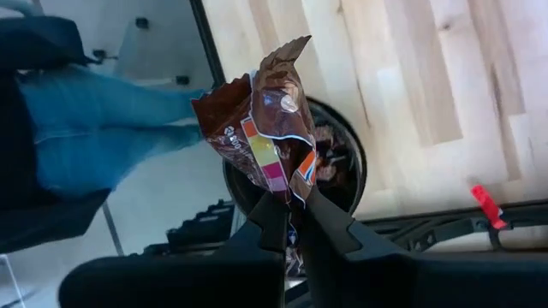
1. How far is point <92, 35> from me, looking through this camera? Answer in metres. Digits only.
1.672
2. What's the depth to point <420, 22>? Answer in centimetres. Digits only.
30.5
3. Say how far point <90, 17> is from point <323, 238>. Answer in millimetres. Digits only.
2096
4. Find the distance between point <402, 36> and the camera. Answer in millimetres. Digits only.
315
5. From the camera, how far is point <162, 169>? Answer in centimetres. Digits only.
169.9
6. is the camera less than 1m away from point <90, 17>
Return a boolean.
false
